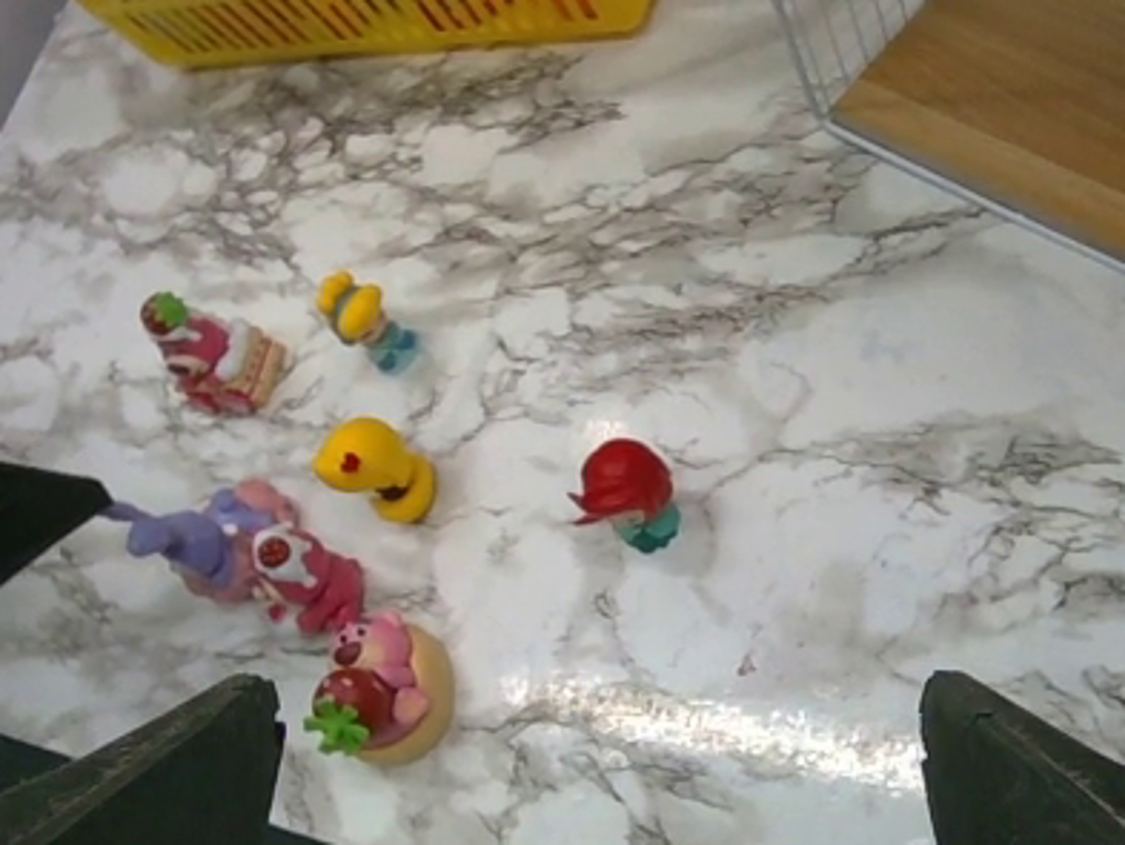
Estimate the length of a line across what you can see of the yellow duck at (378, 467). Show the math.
True span ≈ 5.4 cm
Endpoints: (326, 437), (433, 499)
Apparent span = √((433 - 326)² + (499 - 437)²) = 124 px
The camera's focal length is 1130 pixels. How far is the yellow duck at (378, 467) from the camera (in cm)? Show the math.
Depth = focal length × true span / apparent span = 1130 × 5.4 / 124 = 49.2 cm
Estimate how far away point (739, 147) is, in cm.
52.9
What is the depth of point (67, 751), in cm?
56.4
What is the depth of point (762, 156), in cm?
52.0
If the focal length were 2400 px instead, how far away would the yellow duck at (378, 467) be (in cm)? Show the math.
Depth = focal length × true span / apparent span = 2400 × 5.4 / 124 = 104.5 cm
